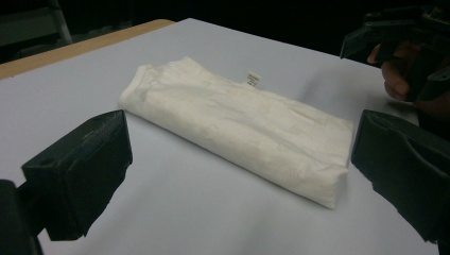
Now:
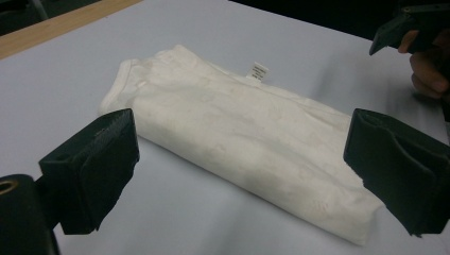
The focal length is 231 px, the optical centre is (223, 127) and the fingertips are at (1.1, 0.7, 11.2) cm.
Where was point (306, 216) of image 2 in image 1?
[283, 182]
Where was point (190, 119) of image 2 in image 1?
[191, 106]
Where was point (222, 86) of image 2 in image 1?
[220, 87]
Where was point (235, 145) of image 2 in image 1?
[226, 125]
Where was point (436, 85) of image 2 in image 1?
[399, 88]
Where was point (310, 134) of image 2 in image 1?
[293, 125]
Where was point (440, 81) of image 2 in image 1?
[403, 84]
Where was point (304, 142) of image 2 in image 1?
[287, 131]
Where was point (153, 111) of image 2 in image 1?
[162, 99]
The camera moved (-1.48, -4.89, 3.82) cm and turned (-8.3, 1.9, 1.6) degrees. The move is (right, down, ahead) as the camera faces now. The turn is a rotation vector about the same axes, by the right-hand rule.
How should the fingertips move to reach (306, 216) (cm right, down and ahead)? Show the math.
Match in image 1: (283, 182)
Lens distortion: small
Without the rotation = (283, 182) rotated by (8.3, -1.9, -1.6) degrees = (275, 146)
Disparity in y = 146 - 216 = -70 px
Pixels from centre = 146 - 127 = 19 px
Depth = (focal length * move down - pixels from centre * move ahead) / disparity = (231 * (-4.89) - 19 * 3.82) / (-70) = (-1129.59 - 72.58) / (-70) = -1202.17 / (-70) = 17.2 cm
Right of the camera = (x - centre x) * depth / focal length = (306 - 223) * 17.2 / 231 = 6.2 cm
Down from the camera = (y - centre y) * depth / focal length = (216 - 127) * 17.2 / 231 = 6.6 cm
Offset = (right, down, depth) - fingertips = (6.2, 6.6, 17.2) - (1.1, 0.7, 11.2) = (5.1, 5.9, 6.0) cm
Between the fingers? no
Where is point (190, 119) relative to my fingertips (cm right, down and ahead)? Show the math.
Match in image 1: (191, 106)
Lens distortion: small
Without the rotation = (191, 106) rotated by (8.3, -1.9, -1.6) degrees = (181, 72)
Disparity in y = 72 - 119 = -47 px
Pixels from centre = 72 - 127 = -55 px
Depth = (focal length * move down - pixels from centre * move ahead) / disparity = (231 * (-4.89) - (-55) * 3.82) / (-47) = (-1129.59 - (-210.1)) / (-47) = -919.49 / (-47) = 19.6 cm
Right of the camera = (x - centre x) * depth / focal length = (190 - 223) * 19.6 / 231 = -2.8 cm
Down from the camera = (y - centre y) * depth / focal length = (119 - 127) * 19.6 / 231 = -0.7 cm
Offset = (right, down, depth) - fingertips = (-2.8, -0.7, 19.6) - (1.1, 0.7, 11.2) = (-3.9, -1.4, 8.4) cm
Between the fingers? no
